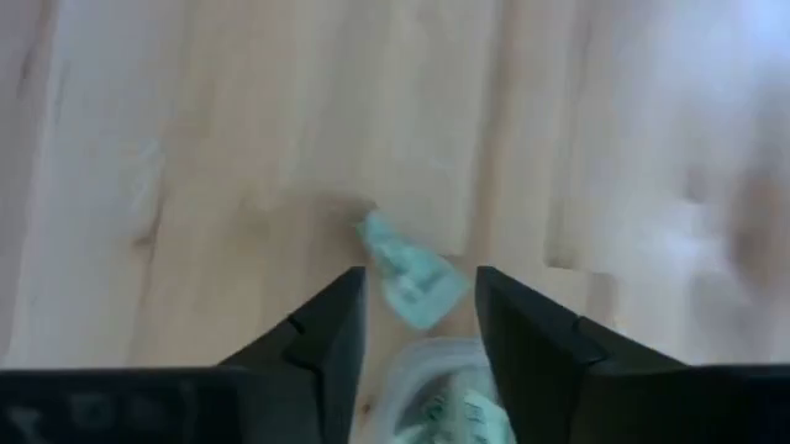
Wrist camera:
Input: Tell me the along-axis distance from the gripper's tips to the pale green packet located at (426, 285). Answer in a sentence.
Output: For the fingertips to be even with the pale green packet located at (426, 285), the arm must advance 0.064 m.
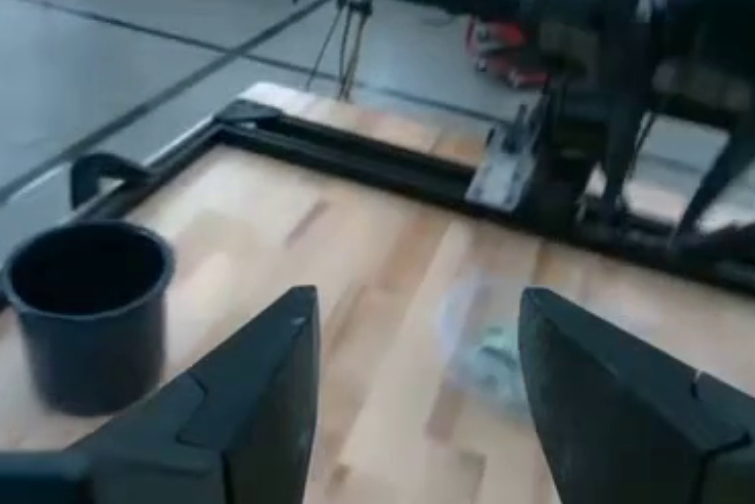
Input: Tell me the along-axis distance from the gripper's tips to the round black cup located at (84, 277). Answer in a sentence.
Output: For the fingertips to be even with the round black cup located at (84, 277), the arm must advance 0.317 m.
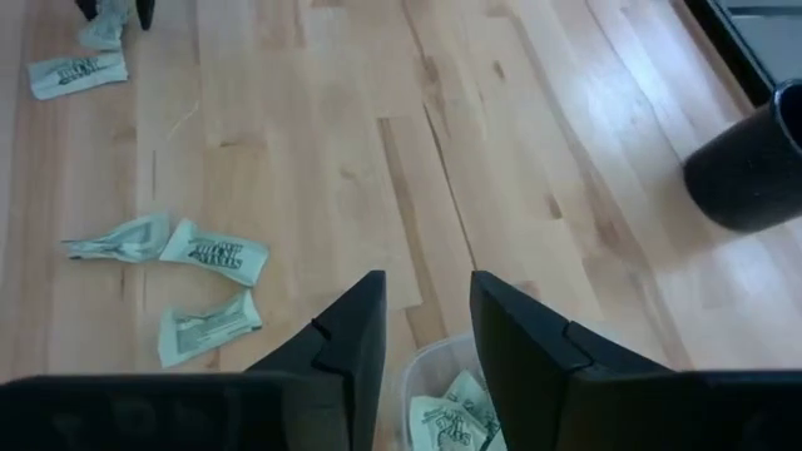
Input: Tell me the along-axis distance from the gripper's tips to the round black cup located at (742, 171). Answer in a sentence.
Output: For the fingertips to be even with the round black cup located at (742, 171), the arm must advance 0.215 m.
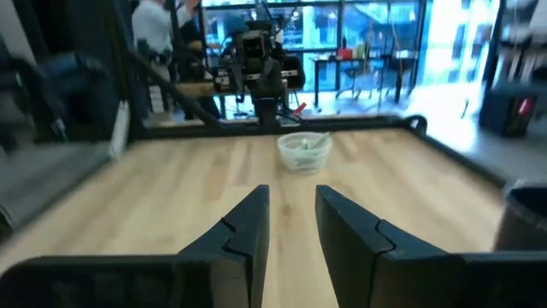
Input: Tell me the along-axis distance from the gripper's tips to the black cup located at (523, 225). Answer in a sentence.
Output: For the fingertips to be even with the black cup located at (523, 225), the arm must advance 0.113 m.
